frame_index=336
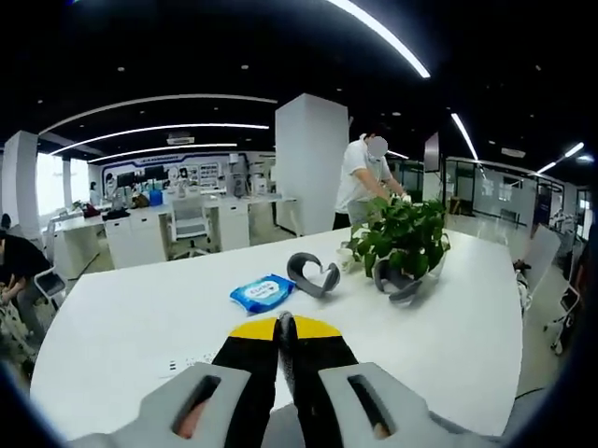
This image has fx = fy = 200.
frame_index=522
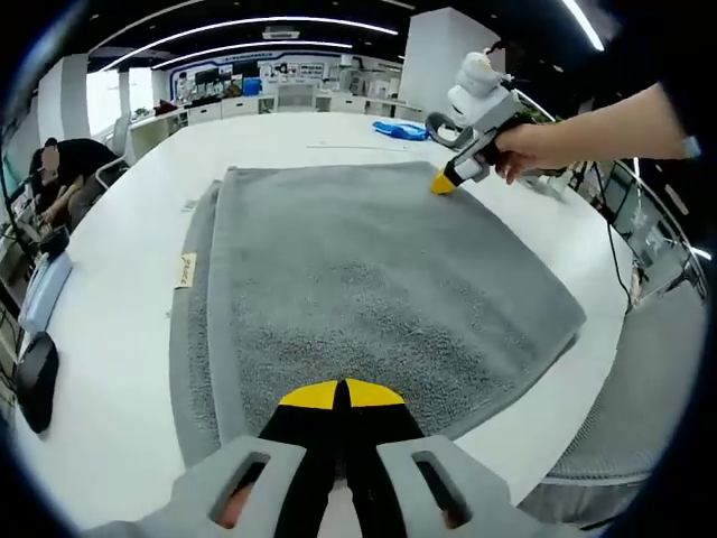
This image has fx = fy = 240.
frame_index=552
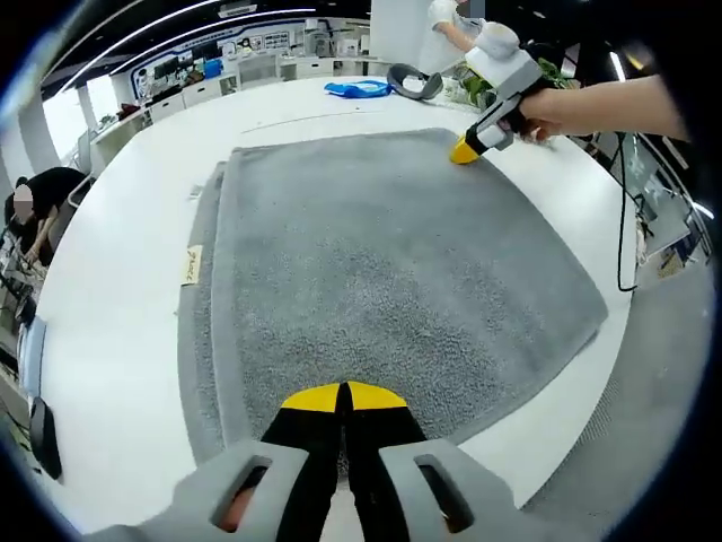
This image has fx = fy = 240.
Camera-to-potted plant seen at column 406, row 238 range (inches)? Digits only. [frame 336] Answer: 21.1
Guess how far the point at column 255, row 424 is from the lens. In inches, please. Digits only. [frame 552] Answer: 4.0
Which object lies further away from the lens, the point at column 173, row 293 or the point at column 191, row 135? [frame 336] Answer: point at column 191, row 135
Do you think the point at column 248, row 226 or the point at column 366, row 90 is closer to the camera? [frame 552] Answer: point at column 248, row 226
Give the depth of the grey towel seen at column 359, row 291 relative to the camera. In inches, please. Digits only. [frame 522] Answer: 6.4
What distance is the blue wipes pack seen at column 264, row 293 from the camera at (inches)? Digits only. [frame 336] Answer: 21.5
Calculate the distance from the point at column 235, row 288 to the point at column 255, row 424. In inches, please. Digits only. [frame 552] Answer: 3.5
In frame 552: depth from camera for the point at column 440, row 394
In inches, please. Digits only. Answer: 4.5
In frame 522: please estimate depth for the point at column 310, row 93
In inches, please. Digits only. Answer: 79.3
